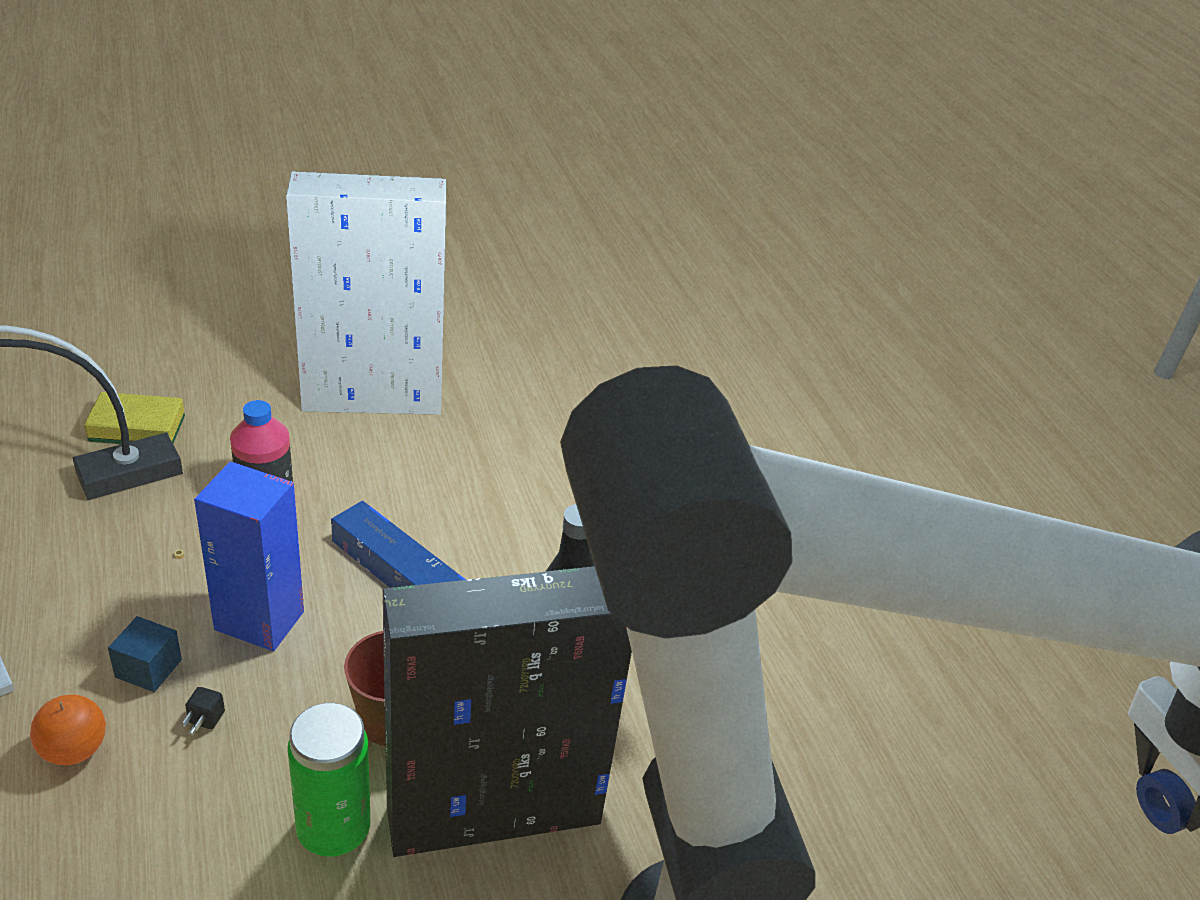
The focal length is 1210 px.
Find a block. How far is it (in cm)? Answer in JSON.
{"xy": [145, 653], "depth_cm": 118.3}
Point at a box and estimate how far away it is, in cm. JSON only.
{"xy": [499, 707], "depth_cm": 98.9}
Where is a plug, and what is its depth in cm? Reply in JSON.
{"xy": [204, 709], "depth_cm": 116.0}
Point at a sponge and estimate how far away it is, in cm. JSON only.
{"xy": [138, 416], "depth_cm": 147.7}
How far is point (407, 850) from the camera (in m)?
1.092
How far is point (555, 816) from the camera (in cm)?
111.4
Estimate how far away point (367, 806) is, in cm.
107.9
